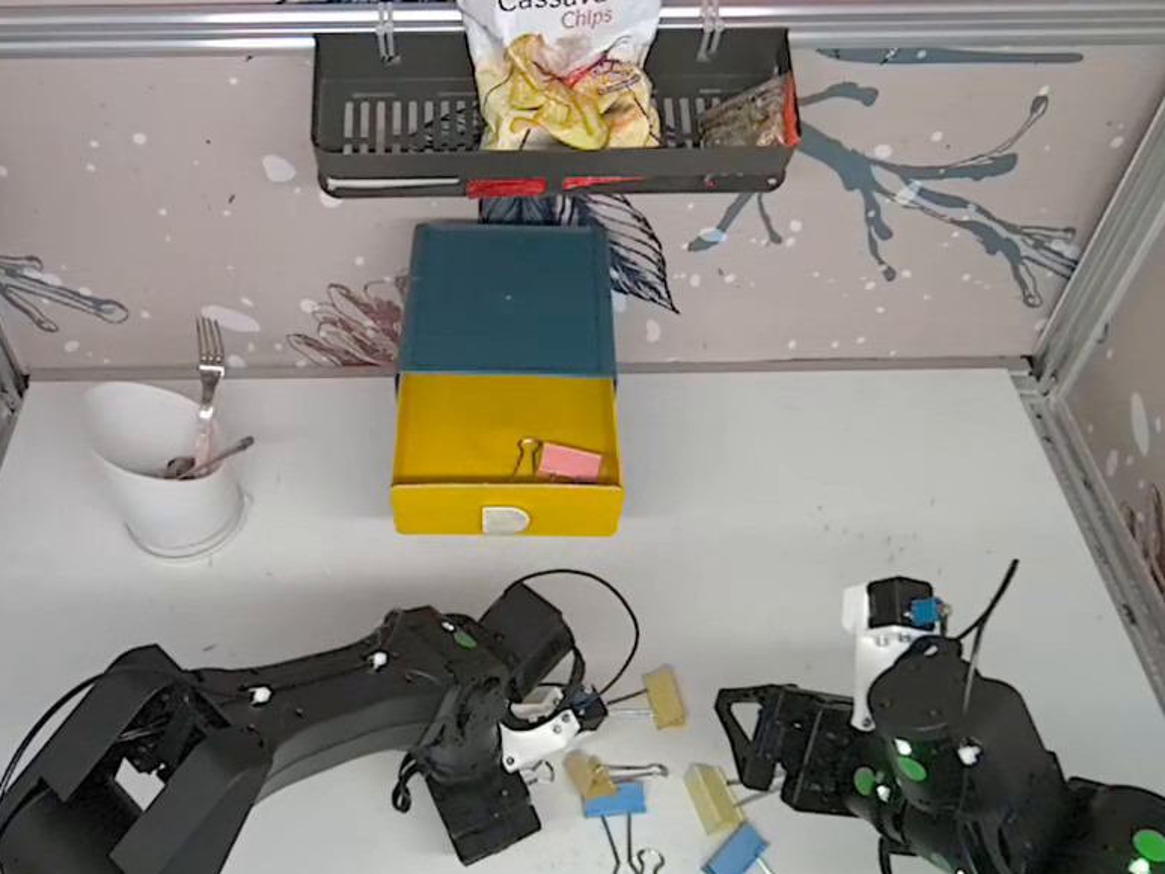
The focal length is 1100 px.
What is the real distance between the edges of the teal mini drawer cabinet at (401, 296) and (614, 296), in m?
0.193
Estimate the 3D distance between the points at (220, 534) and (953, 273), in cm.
83.4
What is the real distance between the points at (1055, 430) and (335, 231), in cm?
82.1
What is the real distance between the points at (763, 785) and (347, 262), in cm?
73.2
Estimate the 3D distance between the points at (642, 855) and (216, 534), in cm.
49.4
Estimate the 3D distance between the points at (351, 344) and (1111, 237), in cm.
80.9
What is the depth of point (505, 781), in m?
0.818
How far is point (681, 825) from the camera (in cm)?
90.1
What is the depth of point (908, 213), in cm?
115.7
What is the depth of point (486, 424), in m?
0.982
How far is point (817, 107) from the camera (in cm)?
105.1
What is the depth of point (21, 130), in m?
1.062
